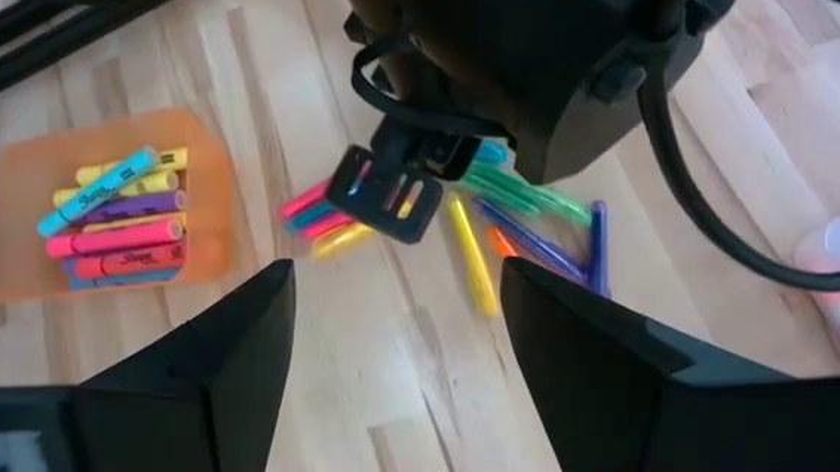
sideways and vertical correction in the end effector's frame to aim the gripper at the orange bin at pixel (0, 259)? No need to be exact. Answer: Aligning the claw with the orange bin at pixel (0, 259) in gripper coordinates takes 29 cm to the left and 12 cm down.
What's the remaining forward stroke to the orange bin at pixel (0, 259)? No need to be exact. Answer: 24 cm from the fingertips.
